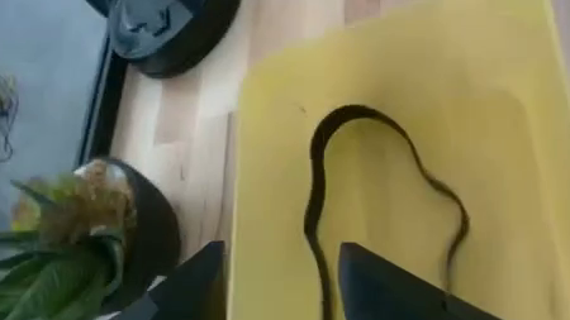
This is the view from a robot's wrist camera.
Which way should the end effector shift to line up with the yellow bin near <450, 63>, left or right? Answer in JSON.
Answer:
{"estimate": "right"}
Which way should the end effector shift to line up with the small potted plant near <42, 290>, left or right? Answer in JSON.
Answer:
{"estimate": "left"}
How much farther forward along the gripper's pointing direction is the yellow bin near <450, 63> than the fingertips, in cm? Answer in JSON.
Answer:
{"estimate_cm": 11}
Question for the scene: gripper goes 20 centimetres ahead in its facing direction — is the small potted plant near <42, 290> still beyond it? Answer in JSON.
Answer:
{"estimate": false}
